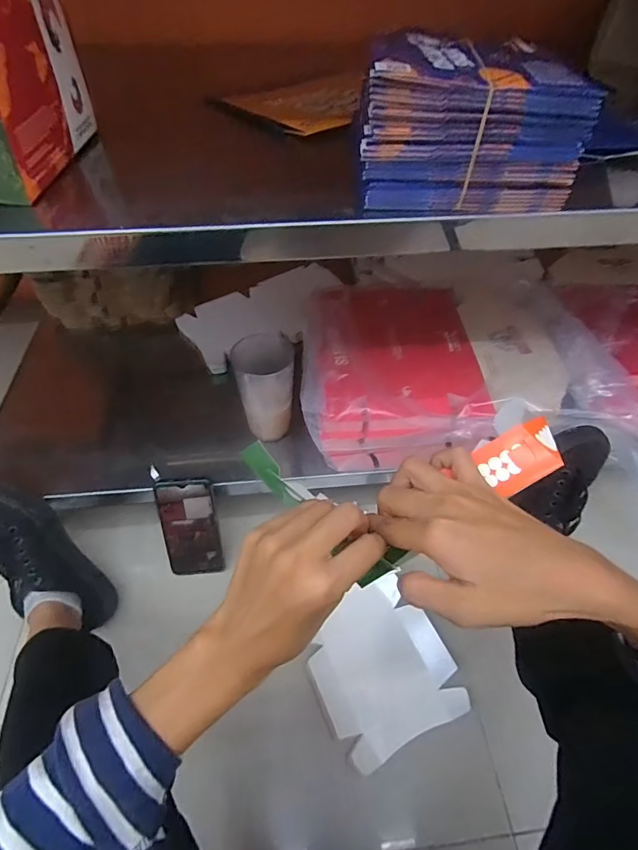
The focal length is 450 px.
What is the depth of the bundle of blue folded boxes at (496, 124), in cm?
36.6
